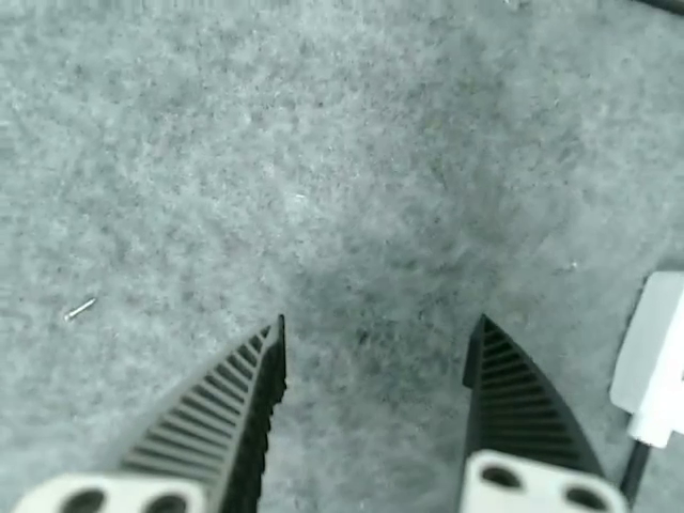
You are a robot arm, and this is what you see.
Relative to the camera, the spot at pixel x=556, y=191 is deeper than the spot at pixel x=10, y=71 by 2 cm.
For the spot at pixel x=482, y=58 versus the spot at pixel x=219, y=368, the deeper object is the spot at pixel x=482, y=58.
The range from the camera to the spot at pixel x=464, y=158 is 16 cm.
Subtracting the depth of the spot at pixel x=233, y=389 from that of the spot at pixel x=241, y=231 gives 6 cm.
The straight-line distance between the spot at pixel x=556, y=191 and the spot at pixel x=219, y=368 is 13 cm.
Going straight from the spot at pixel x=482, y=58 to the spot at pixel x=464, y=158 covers 4 cm.
